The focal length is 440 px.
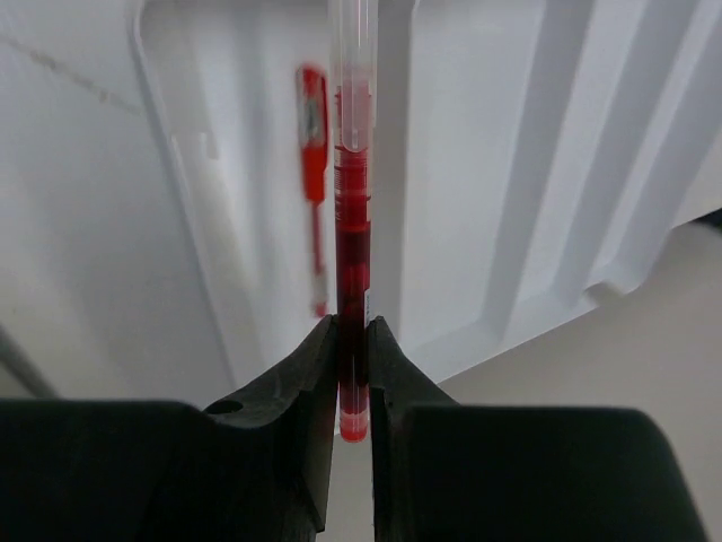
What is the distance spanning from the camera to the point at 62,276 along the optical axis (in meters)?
0.199

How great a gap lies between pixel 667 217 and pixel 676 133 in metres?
0.068

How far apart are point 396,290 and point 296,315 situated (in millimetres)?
72

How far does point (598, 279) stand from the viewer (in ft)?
1.353

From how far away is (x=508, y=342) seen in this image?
35.7cm

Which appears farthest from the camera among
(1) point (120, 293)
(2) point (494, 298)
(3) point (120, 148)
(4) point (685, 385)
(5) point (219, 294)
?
(4) point (685, 385)

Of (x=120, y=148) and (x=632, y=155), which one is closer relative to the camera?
(x=120, y=148)

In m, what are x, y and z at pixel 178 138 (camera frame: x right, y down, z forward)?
(-0.081, -0.055, 0.186)

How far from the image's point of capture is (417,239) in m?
0.286

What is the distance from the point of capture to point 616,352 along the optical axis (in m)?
0.410

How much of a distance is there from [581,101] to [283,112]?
196mm

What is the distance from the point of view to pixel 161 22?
160mm

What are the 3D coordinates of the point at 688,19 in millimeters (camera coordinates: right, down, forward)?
(177, -138, 244)

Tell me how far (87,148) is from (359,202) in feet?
0.423

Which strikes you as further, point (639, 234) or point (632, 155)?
point (639, 234)

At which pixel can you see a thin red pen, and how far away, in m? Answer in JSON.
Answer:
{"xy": [352, 282], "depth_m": 0.123}

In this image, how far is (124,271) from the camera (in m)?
0.211

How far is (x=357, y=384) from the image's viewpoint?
0.133 metres
